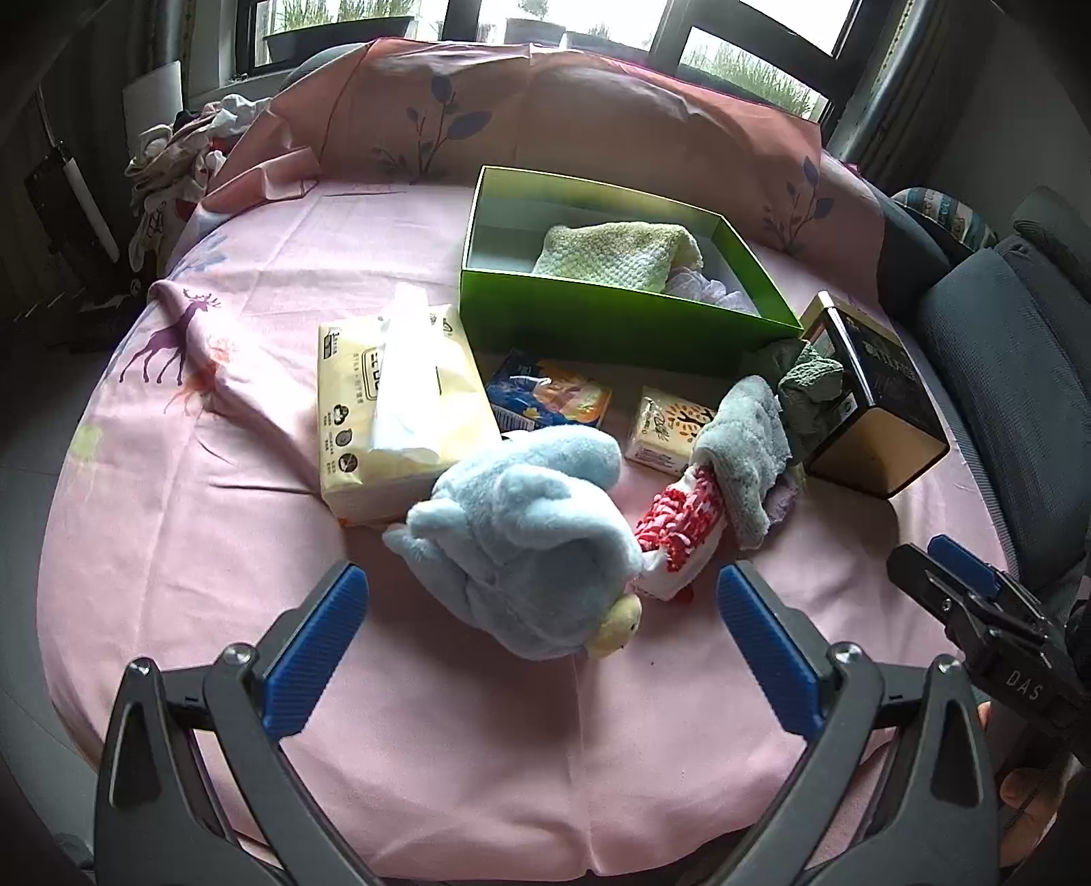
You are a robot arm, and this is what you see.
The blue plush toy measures 4.1 in across.
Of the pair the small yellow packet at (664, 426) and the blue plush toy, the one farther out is the small yellow packet.
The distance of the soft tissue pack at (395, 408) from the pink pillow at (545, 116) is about 20.2 in.
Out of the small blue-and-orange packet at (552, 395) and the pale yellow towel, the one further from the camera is the pale yellow towel.
